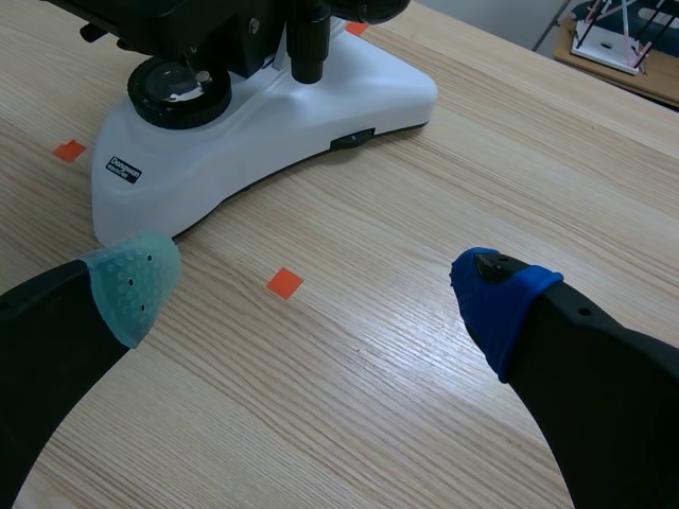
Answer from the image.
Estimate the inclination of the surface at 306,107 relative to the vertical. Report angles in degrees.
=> 54
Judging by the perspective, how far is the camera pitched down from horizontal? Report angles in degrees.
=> 61
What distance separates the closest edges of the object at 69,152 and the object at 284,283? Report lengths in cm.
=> 19.6
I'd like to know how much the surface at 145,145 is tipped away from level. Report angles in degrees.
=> 28
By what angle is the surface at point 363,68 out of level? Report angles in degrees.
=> 16
